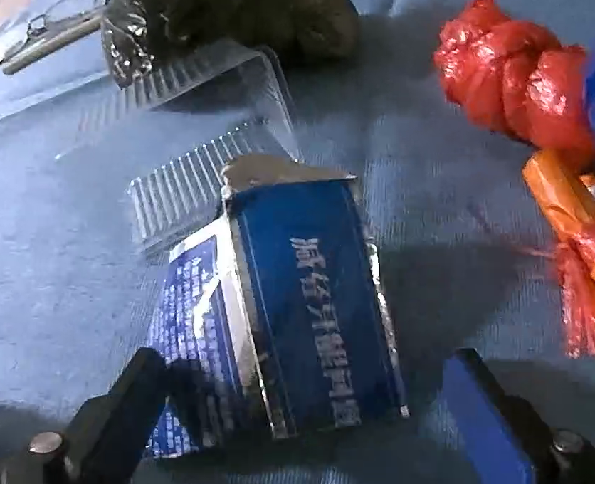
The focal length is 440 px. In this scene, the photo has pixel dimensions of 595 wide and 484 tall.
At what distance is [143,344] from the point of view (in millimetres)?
147

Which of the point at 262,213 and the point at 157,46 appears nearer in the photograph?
the point at 262,213

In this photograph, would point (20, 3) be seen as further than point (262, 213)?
Yes

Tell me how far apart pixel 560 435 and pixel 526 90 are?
11.3 centimetres

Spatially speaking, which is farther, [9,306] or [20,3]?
[20,3]

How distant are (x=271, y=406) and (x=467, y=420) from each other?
0.047m

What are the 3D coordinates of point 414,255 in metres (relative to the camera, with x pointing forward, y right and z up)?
(0.145, 0.040, -0.005)

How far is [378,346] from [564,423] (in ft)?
0.217

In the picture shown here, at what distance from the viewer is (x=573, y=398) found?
0.359 ft

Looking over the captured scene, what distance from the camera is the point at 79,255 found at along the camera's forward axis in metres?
0.173

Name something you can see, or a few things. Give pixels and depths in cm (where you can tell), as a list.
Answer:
- blue tablecloth (25, 274): 17.5 cm
- clear plastic clamshell (217, 131)

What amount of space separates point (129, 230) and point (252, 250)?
88 millimetres

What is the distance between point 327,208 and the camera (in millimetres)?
115

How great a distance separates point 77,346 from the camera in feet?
0.497

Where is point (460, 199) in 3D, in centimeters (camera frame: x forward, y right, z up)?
(15.2, 5.9, 1.5)

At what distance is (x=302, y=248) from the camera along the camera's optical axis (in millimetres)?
111

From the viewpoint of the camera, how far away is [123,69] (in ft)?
0.581

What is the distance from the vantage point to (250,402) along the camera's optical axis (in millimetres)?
102
